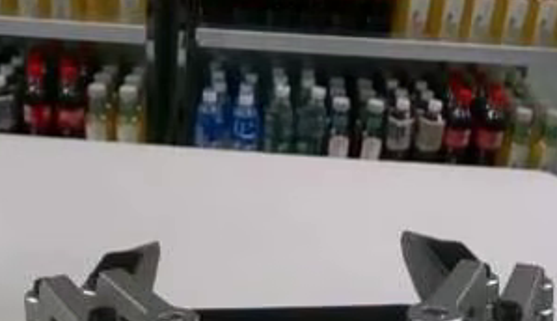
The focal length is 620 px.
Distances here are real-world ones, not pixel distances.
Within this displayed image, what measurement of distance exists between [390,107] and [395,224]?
89.9 cm

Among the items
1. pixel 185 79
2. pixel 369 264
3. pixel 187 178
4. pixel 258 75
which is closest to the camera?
pixel 369 264

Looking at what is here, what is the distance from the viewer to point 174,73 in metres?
1.26

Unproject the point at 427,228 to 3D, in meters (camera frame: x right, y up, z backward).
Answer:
(0.132, -0.060, -0.556)

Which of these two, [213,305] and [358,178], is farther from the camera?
[358,178]

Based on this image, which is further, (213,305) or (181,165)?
(181,165)

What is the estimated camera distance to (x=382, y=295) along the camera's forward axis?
1.541 feet

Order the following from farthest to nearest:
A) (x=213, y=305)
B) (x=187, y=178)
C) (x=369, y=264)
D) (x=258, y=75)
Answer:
(x=258, y=75)
(x=187, y=178)
(x=369, y=264)
(x=213, y=305)

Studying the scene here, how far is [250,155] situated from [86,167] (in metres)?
0.17

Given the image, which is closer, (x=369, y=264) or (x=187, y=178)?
(x=369, y=264)

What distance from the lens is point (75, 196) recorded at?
549 mm

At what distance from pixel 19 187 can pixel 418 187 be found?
37.7 centimetres

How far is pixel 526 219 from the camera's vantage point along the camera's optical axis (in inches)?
23.00

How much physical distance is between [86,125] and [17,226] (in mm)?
934

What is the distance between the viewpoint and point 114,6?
4.290ft

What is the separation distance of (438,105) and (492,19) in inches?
8.74

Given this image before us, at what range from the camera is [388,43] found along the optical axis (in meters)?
1.33

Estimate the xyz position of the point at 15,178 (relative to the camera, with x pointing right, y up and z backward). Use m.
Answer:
(-0.242, -0.016, -0.565)

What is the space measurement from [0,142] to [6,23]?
0.77 meters

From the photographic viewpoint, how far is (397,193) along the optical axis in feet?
1.98

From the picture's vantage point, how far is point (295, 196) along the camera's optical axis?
583 millimetres

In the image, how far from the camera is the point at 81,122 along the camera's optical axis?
54.75 inches

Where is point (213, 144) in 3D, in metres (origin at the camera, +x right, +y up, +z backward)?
(-0.149, 0.038, -1.408)
